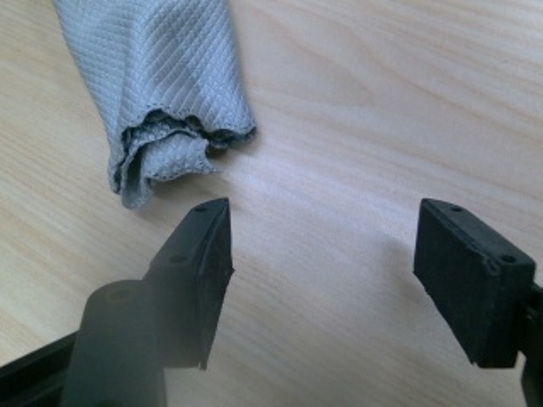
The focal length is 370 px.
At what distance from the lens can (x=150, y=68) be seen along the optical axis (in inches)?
4.77

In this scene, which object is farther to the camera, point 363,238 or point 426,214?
point 363,238

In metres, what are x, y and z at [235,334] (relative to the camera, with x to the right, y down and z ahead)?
(-0.012, 0.043, 0.122)

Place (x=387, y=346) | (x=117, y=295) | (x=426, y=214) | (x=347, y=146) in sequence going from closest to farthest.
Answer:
(x=117, y=295)
(x=426, y=214)
(x=387, y=346)
(x=347, y=146)

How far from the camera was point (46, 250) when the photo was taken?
0.140 meters

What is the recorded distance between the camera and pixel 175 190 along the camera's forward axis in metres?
0.140

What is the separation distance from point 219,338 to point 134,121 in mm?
73

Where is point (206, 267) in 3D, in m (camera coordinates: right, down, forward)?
(-0.013, 0.013, 0.074)

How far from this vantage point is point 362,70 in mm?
143

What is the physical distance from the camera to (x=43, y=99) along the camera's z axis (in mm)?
161

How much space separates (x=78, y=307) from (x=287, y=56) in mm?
123

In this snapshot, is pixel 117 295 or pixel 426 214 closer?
pixel 117 295

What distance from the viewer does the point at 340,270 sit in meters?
0.123

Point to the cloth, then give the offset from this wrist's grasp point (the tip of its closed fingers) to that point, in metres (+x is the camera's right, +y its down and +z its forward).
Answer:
[158, 80], offset (-0.051, -0.046, 0.008)

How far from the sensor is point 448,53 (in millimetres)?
140

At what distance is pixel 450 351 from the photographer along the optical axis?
111 mm

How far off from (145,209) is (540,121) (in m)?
0.148
